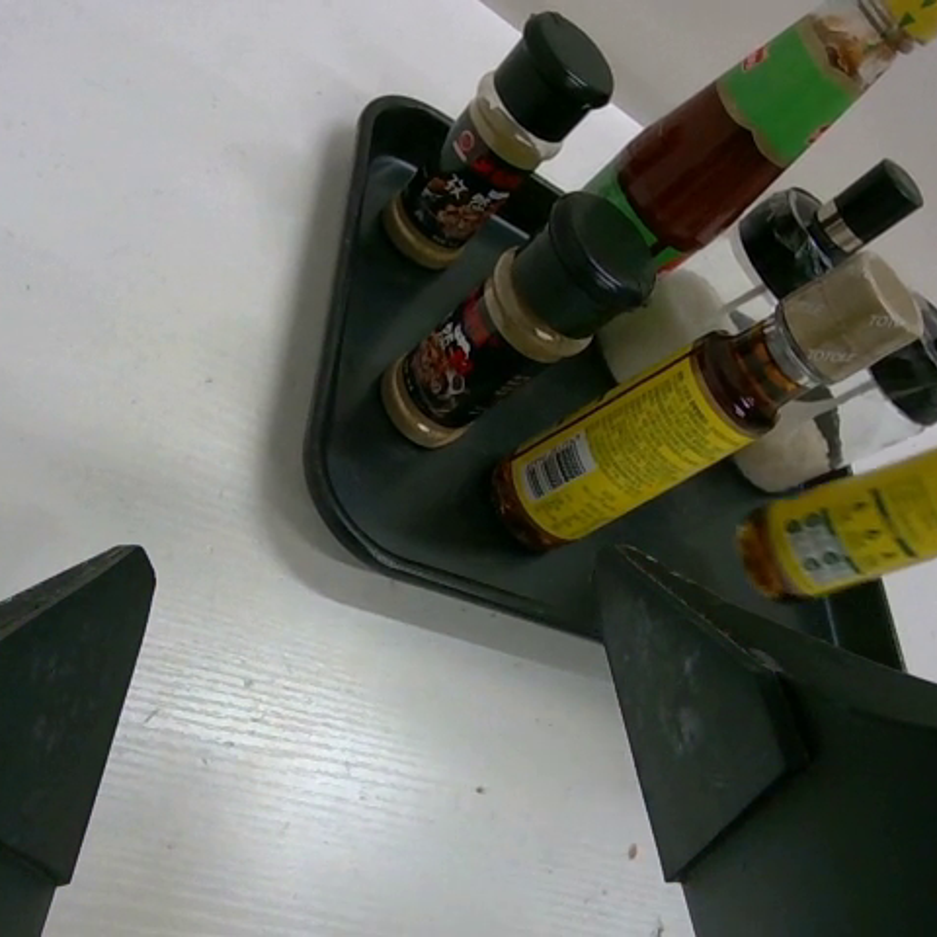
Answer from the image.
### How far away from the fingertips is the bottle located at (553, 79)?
Approximately 20.5 centimeters

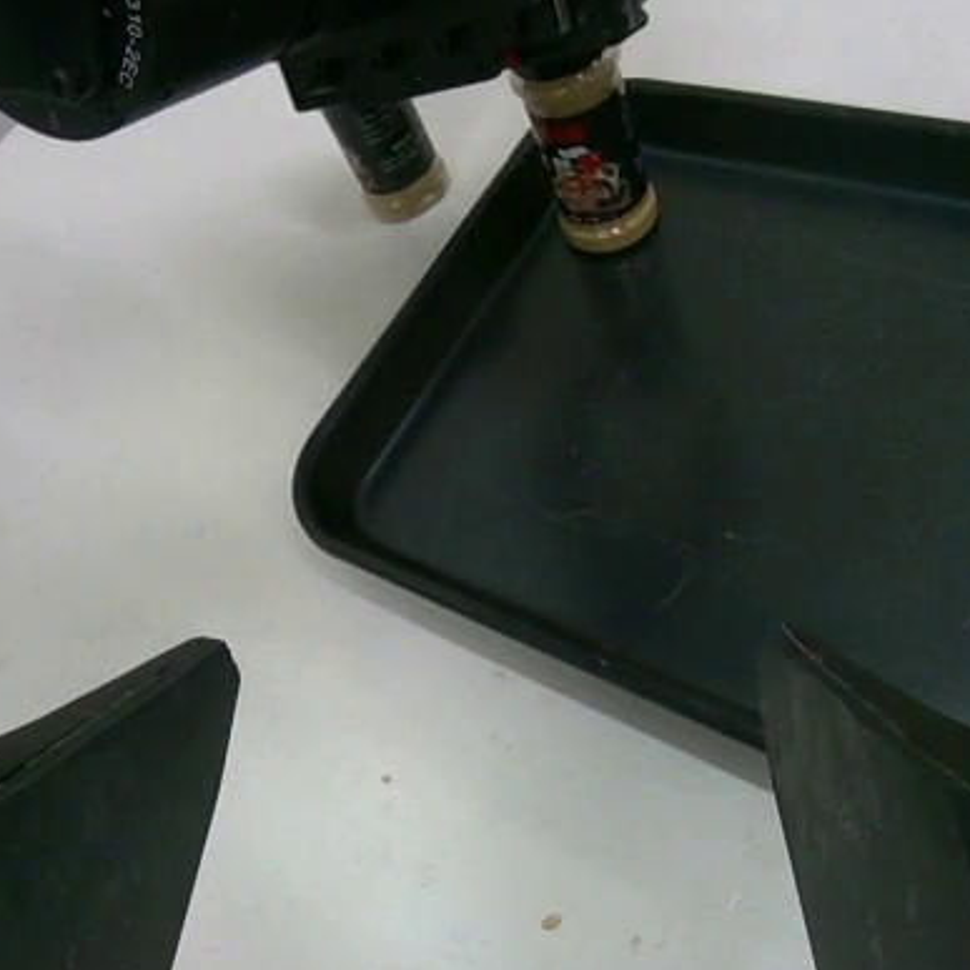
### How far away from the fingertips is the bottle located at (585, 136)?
Approximately 25.5 centimeters

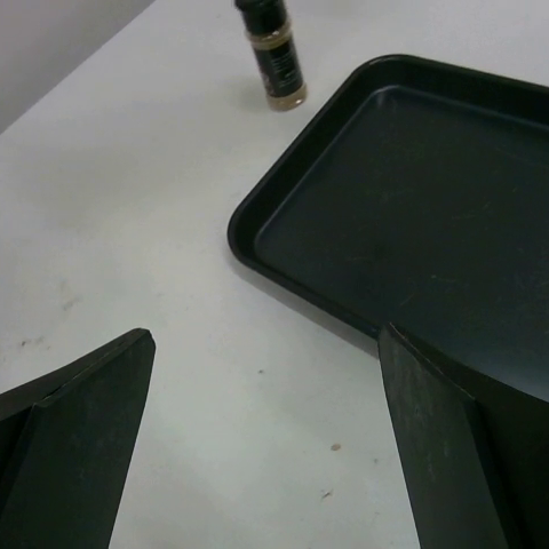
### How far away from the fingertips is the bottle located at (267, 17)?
Approximately 30.5 centimeters

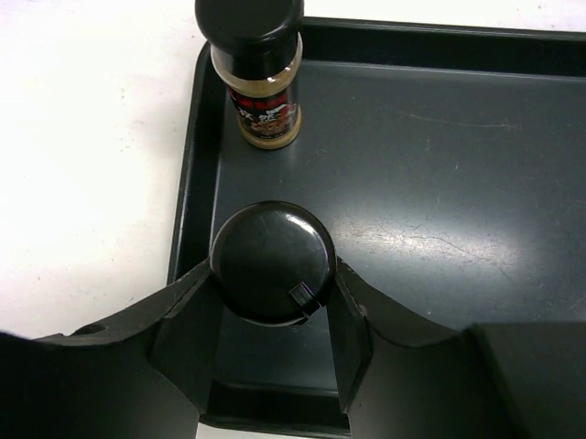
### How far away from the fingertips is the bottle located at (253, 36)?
Approximately 8.8 centimeters

